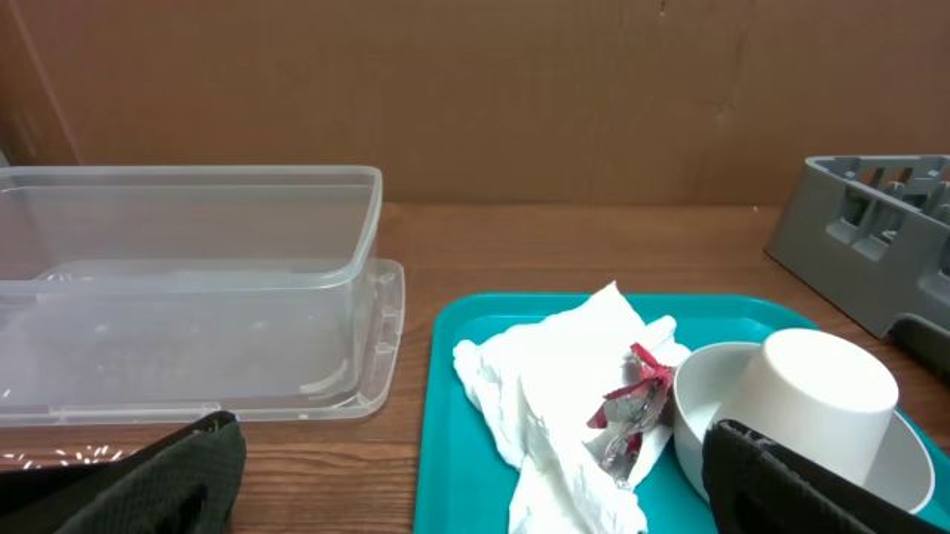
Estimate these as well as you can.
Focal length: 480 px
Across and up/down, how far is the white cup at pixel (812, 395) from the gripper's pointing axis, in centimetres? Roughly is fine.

15cm to the right, then 7cm down.

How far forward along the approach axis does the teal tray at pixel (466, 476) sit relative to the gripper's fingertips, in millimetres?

Approximately 120mm.

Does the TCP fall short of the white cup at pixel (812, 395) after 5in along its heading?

No.

